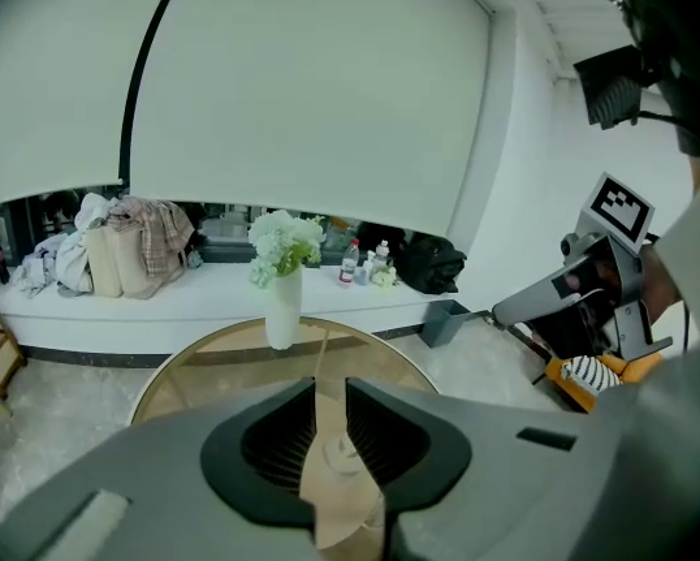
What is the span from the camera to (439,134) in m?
0.88

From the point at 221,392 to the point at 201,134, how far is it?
83.5 cm

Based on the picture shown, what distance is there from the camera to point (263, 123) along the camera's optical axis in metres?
0.57

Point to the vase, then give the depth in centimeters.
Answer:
(280, 310), 36.0 centimeters

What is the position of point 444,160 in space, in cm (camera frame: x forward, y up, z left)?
(97.5, 68.0, -54.4)

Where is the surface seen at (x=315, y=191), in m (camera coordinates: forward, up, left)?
(0.777, 0.374, 0.141)

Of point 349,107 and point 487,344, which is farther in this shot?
point 487,344

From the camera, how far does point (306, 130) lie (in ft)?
2.12

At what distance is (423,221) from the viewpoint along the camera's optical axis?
111.2 cm

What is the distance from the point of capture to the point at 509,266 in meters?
1.48

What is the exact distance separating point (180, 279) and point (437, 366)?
138.0 centimetres

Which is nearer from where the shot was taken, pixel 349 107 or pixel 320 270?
pixel 349 107

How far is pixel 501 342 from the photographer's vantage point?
1.41 m

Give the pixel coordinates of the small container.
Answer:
[342, 451]

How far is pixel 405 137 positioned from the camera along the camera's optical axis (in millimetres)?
821

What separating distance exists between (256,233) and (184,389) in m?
0.36

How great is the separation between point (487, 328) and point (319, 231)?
185.9 centimetres

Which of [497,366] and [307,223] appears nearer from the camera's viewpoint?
[307,223]

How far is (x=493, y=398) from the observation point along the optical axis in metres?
0.90
